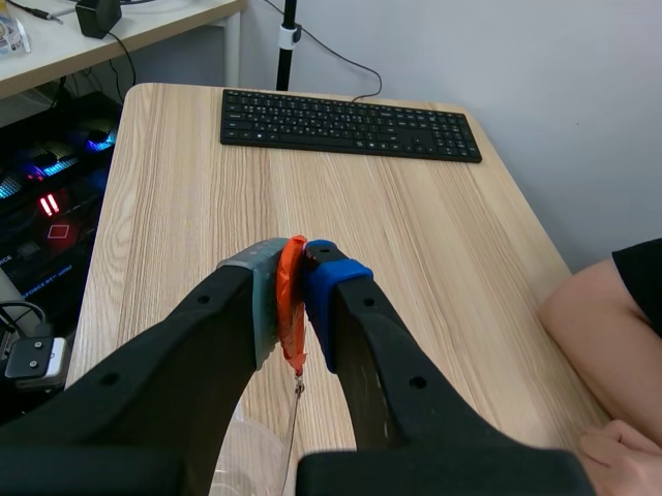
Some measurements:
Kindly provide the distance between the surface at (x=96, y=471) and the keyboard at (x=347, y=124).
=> ~630 mm.
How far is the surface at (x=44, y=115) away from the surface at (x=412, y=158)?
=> ~807 mm.
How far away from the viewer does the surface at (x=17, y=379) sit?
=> ~343 mm.
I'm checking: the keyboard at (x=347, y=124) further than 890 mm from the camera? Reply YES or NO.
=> NO.
